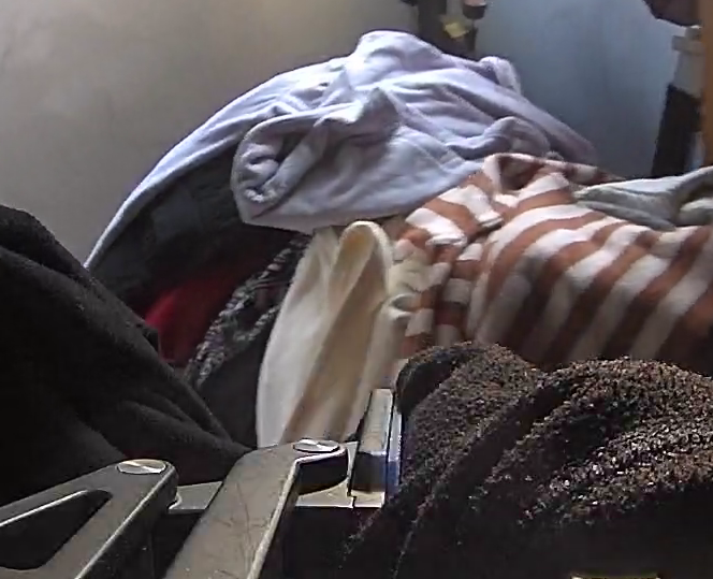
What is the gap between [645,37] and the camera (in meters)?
1.510

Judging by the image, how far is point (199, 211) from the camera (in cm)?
83.1

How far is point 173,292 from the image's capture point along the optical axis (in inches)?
31.99

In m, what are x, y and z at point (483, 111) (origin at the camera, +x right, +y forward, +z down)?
(0.146, 0.910, -0.204)

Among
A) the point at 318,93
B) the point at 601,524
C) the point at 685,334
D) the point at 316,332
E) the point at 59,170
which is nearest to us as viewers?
the point at 601,524

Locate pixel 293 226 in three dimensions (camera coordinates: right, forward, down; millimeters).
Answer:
(-57, 735, -57)

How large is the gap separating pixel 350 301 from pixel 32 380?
366 mm

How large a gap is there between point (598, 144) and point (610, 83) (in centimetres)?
15.2

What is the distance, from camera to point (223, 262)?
80.3cm

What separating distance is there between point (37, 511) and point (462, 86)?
87.3 centimetres

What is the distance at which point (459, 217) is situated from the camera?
597 millimetres

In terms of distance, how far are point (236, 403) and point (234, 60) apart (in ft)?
3.945

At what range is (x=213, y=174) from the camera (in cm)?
85.7

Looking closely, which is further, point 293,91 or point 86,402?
point 293,91

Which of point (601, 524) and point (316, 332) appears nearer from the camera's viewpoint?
point (601, 524)

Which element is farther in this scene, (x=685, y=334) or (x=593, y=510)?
(x=685, y=334)

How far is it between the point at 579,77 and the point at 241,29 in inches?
30.16

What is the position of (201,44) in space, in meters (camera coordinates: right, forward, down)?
(-0.343, 1.691, -0.528)

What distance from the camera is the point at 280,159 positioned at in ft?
2.551

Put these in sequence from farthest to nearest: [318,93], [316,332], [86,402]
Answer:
[318,93]
[316,332]
[86,402]

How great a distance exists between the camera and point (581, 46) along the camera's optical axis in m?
1.674

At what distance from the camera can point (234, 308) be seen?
73.7 cm

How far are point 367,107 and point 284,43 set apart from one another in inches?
43.50
